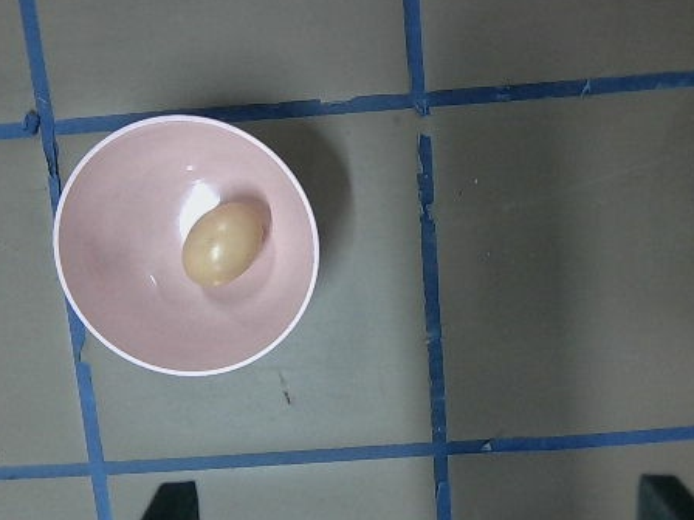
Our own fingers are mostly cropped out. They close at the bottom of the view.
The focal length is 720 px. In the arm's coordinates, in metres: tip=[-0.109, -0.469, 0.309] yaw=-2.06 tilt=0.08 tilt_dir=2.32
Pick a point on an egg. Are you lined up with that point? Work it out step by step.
Egg: at (223, 242)
Going straight down, the gripper lands at: (388, 243)
Error right in the image ≈ -0.099 m
Error up in the image ≈ 0.009 m
Image right, in the arm's axes = (cos(yaw), sin(yaw)) = (cos(-2.06), sin(-2.06)) = (-0.470, -0.883)
Image up, in the arm's axes = (-sin(yaw), cos(yaw)) = (0.883, -0.470)
Move = error right · image right + error up · image up = -0.099 · (-0.470, -0.883) + 0.009 · (0.883, -0.470) = (0.054, 0.083) m
Goal = tip + move = (-0.109, -0.469) + (0.054, 0.083) = (-0.055, -0.386) m
Distance to move = √(0.054² + 0.083²) = 0.099 m
Lined up (within 0.02 m)? 0.099 ≥ 0.02, so no
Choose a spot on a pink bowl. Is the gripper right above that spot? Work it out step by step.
Pink bowl: at (141, 188)
Going straight down, the gripper lands at: (388, 243)
Error right in the image ≈ -0.153 m
Error up in the image ≈ 0.040 m
Image right, in the arm's axes = (cos(yaw), sin(yaw)) = (cos(-2.06), sin(-2.06)) = (-0.470, -0.883)
Image up, in the arm's axes = (-sin(yaw), cos(yaw)) = (0.883, -0.470)
Move = error right · image right + error up · image up = -0.153 · (-0.470, -0.883) + 0.040 · (0.883, -0.470) = (0.107, 0.116) m
Goal = tip + move = (-0.109, -0.469) + (0.107, 0.116) = (-0.002, -0.353) m
Distance to move = √(0.107² + 0.116²) = 0.158 m
Lined up (within 0.02 m)? 0.158 ≥ 0.02, so no
